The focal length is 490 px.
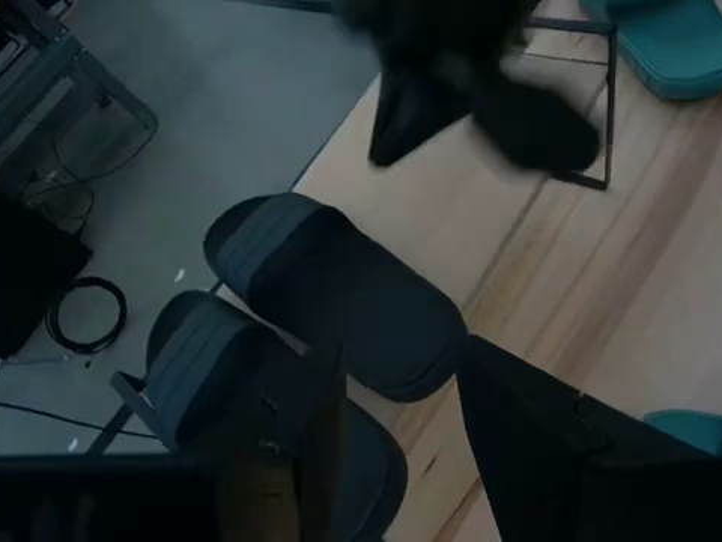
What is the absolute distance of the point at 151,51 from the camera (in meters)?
2.93

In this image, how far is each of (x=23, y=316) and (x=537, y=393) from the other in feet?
7.95

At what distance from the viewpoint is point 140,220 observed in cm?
216.3

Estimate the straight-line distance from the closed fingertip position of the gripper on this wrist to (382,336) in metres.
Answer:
0.19

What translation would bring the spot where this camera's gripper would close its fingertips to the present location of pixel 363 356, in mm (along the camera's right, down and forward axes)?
(-8, 32, 189)

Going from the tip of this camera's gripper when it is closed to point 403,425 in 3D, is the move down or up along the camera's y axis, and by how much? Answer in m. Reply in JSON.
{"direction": "down", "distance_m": 0.122}

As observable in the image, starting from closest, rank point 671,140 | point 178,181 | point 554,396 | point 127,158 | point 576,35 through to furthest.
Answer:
point 554,396 → point 671,140 → point 576,35 → point 178,181 → point 127,158

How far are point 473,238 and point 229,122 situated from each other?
80.68 inches

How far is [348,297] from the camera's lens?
318 mm

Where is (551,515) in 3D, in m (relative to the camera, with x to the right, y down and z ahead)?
(0.026, 0.034, 0.066)

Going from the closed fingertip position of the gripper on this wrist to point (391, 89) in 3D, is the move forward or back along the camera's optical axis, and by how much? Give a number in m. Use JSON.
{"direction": "forward", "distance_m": 0.161}

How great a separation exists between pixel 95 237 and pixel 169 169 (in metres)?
0.46

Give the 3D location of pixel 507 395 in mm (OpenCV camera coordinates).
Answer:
(24, 20, 78)

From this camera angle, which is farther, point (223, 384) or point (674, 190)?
point (674, 190)

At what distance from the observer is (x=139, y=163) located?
2390 mm

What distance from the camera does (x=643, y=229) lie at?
44.6cm

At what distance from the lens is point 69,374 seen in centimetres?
186.9

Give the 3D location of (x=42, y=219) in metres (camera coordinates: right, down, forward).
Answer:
(-1.329, -0.217, 2.012)

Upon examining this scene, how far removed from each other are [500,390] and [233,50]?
2.85m

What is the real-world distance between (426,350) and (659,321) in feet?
0.79

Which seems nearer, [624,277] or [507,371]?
[507,371]

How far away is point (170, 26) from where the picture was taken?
9.836ft

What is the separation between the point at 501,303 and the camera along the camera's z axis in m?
0.47

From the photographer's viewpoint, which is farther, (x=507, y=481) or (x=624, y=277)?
(x=624, y=277)

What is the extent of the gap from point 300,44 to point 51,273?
154.1 cm

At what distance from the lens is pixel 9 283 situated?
194.9 cm

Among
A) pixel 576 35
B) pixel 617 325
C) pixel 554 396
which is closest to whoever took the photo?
pixel 554 396
